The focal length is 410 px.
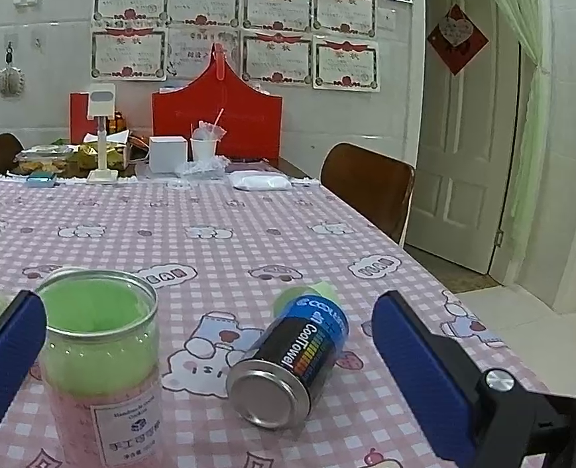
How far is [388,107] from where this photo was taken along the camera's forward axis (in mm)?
1598

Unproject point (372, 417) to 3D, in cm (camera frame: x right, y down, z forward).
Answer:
(7.4, 15.1, 30.9)

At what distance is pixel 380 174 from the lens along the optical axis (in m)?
1.021

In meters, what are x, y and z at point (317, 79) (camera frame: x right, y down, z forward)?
(0.124, -0.576, 1.478)

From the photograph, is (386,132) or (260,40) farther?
(386,132)

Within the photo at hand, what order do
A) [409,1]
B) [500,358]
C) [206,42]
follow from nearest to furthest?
[500,358] → [206,42] → [409,1]

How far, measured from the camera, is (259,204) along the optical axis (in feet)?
2.732

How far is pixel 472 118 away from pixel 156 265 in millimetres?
2209

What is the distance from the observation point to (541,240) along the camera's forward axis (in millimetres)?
2013

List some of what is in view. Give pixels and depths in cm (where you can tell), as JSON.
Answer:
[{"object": "dark can", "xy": [291, 356], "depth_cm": 27.9}, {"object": "clear jar", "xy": [103, 376]}]

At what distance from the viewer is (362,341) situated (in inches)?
16.31

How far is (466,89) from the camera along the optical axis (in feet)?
7.134

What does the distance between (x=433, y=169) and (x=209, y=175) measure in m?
1.885

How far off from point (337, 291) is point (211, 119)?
0.876 meters

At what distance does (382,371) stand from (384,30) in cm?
148.2

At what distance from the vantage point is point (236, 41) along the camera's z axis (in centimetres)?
134.7

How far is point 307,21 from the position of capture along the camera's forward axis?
1.388m

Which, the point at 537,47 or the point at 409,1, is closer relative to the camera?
the point at 409,1
